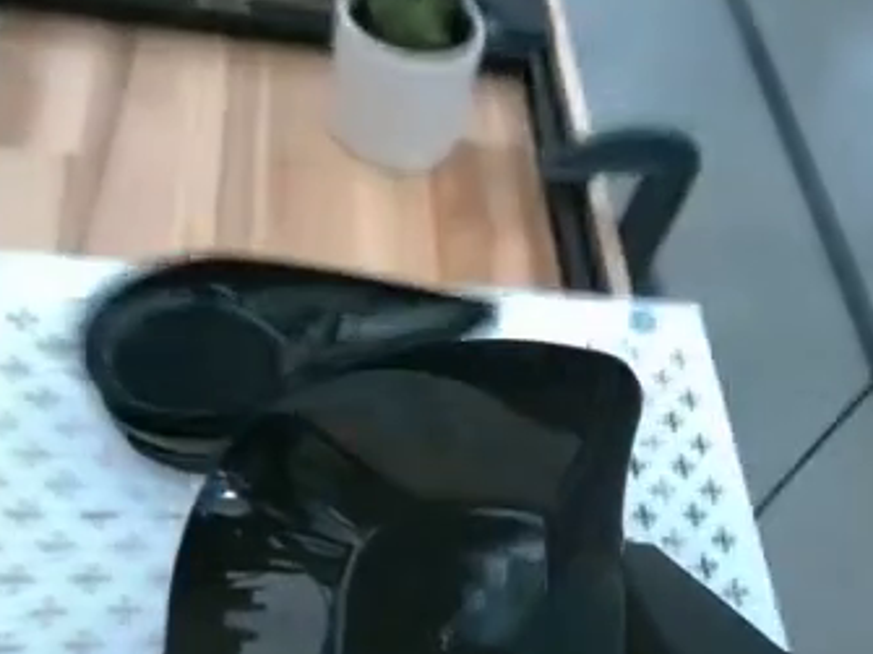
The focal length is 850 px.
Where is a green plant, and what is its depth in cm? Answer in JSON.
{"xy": [407, 11], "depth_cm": 42.0}
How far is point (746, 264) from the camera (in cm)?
181.7
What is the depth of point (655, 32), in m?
2.164
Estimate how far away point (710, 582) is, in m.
0.240
